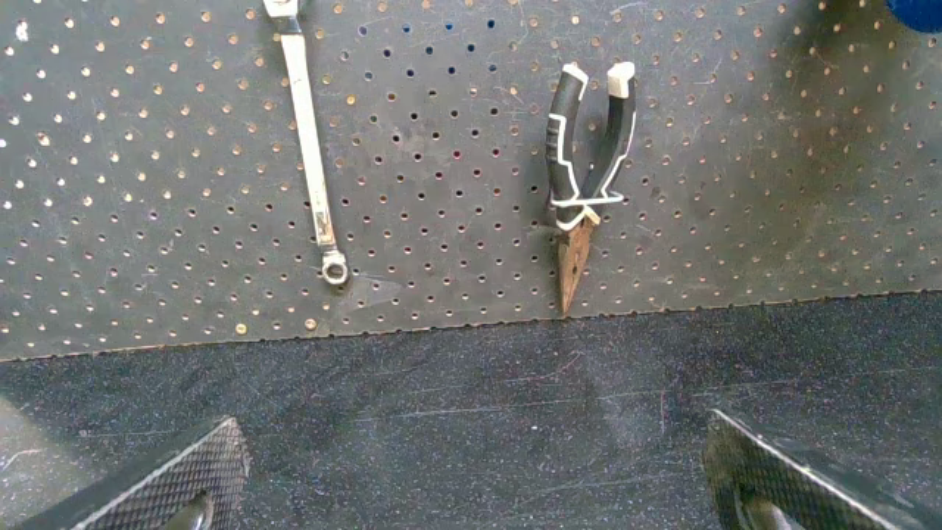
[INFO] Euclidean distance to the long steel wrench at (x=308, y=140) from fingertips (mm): 262
